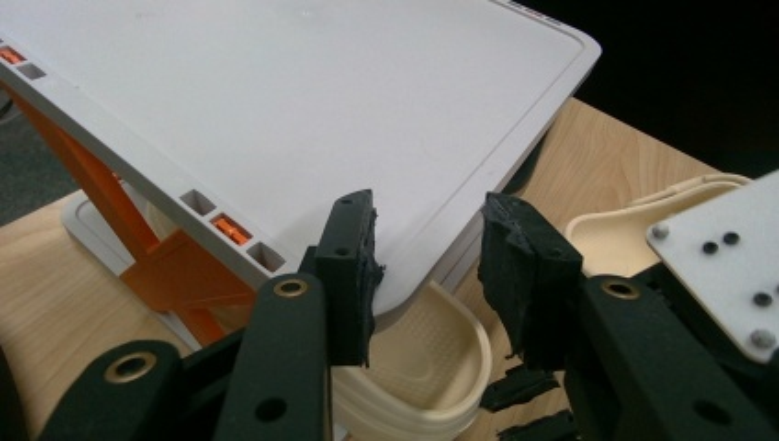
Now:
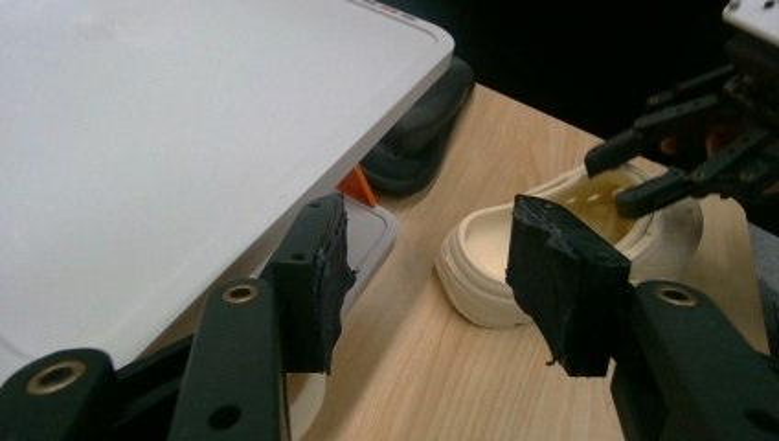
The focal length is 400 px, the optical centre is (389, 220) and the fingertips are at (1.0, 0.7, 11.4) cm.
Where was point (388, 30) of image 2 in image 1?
[535, 33]
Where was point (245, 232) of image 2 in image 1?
[466, 200]
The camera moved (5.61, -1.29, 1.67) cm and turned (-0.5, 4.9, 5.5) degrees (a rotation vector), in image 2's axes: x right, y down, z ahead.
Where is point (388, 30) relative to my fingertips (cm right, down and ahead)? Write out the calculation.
In image 1: (535, 33)
Lens distortion: small
With the camera's turn undone = (535, 33) rotated by (0.5, -4.9, -5.5) degrees = (480, 22)
Shift in x = 480 - 388 = 92 px
Pixels from centre = 480 - 389 = 91 px
Depth = (focal length × move right - pixels from centre × move ahead) / shift = (400 × 5.61 - 91 × 1.67) / 92 = (2244 - 151.97) / 92 = 2092.03 / 92 = 22.7 cm
Right of the camera = (x - centre x) × depth / focal length = (388 - 389) × 22.7 / 400 = -0.1 cm
Down from the camera = (y - centre y) × depth / focal length = (30 - 220) × 22.7 / 400 = -10.8 cm
Offset = (right, down, depth) - fingertips = (-0.1, -10.8, 22.7) - (1.0, 0.7, 11.4) = (-1.1, -11.5, 11.3) cm
Would the fingertips close on that exact spot? no
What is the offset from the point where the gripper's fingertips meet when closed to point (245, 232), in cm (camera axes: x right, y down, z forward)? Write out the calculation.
In image 1: (466, 200)
Lens distortion: small
With the camera's turn undone = (466, 200) rotated by (0.5, -4.9, -5.5) degrees = (429, 191)
Shift in x = 429 - 245 = 184 px
Pixels from centre = 429 - 389 = 40 px
Depth = (focal length × move right - pixels from centre × move ahead) / shift = (400 × 5.61 - 40 × 1.67) / 184 = (2244 - 66.8) / 184 = 2177.2 / 184 = 11.8 cm
Right of the camera = (x - centre x) × depth / focal length = (245 - 389) × 11.8 / 400 = -4.2 cm
Down from the camera = (y - centre y) × depth / focal length = (232 - 220) × 11.8 / 400 = 0.4 cm
Offset = (right, down, depth) - fingertips = (-4.2, 0.4, 11.8) - (1.0, 0.7, 11.4) = (-5.2, -0.3, 0.4) cm
Would the fingertips close on that exact spot? no
